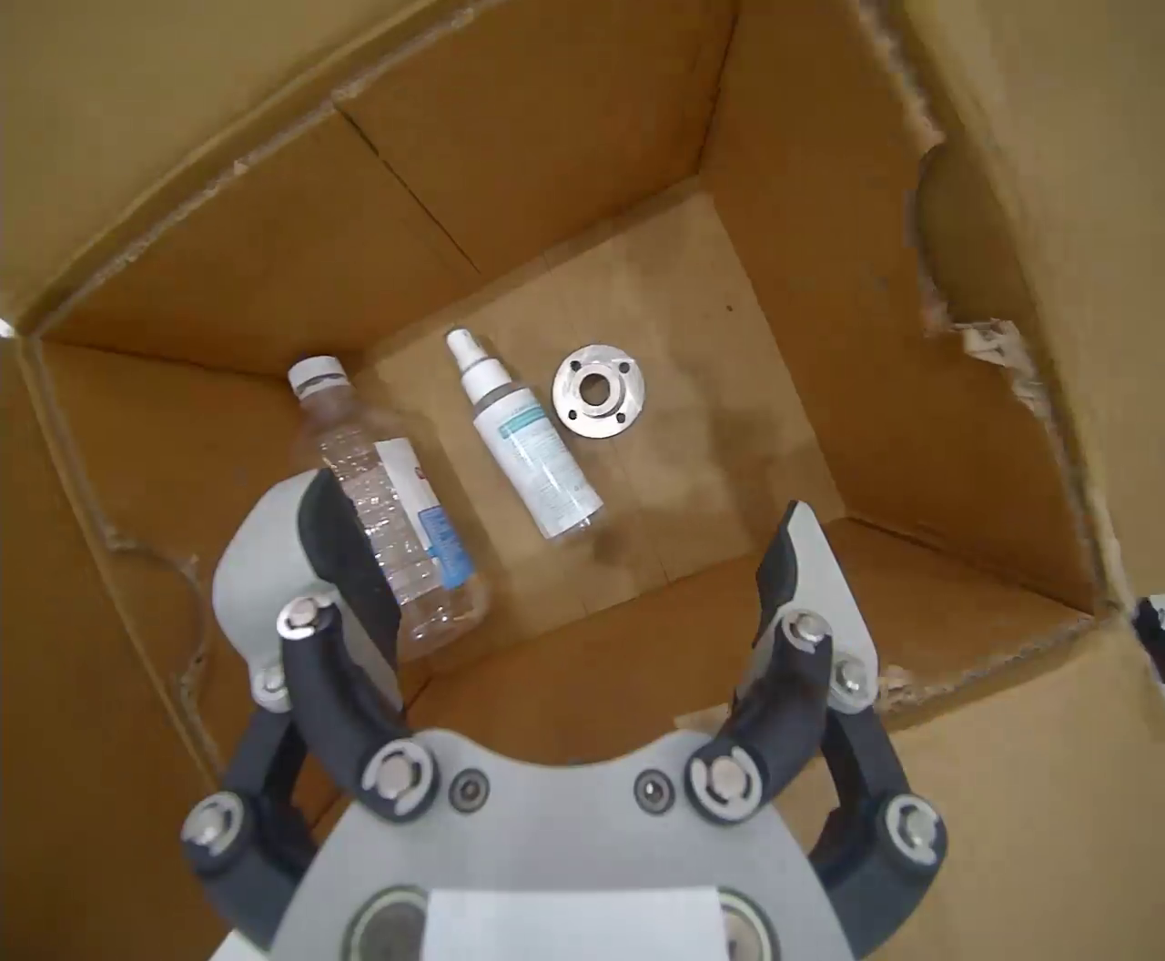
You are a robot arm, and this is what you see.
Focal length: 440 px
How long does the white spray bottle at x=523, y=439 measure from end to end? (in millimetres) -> Around 140 millimetres.
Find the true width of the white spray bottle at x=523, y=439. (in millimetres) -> Around 38 millimetres.
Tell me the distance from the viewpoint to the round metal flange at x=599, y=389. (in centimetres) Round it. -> Around 27 centimetres.
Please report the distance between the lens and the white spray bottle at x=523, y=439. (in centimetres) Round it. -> Around 24 centimetres.
